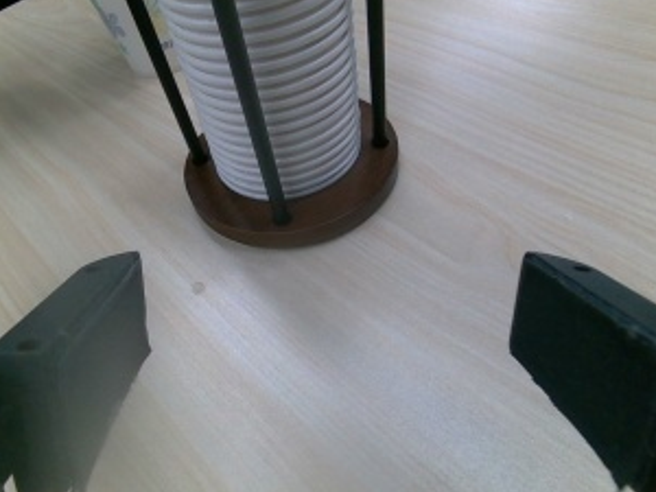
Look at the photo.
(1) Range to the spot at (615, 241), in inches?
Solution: 7.9 inches.
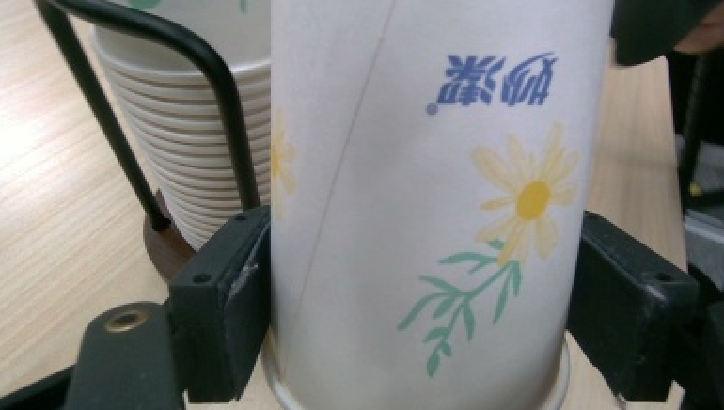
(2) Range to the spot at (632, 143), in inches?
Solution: 12.3 inches.
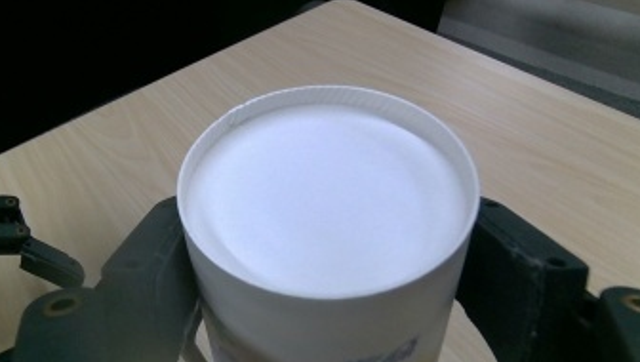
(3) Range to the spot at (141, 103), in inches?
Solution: 16.8 inches.
